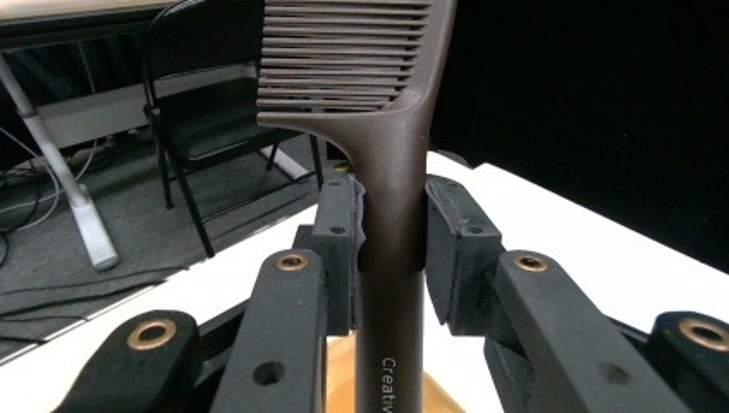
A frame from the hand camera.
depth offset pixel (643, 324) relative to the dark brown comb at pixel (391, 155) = 21.7cm
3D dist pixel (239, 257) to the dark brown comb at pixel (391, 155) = 33.2cm
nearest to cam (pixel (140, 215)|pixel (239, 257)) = pixel (239, 257)
